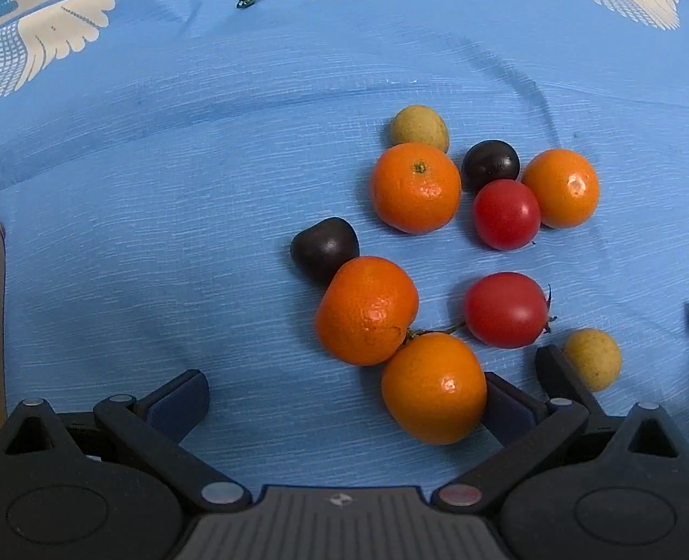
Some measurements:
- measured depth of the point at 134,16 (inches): 9
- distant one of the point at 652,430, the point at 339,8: point at 339,8
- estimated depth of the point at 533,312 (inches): 6
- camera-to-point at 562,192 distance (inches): 6
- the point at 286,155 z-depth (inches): 7
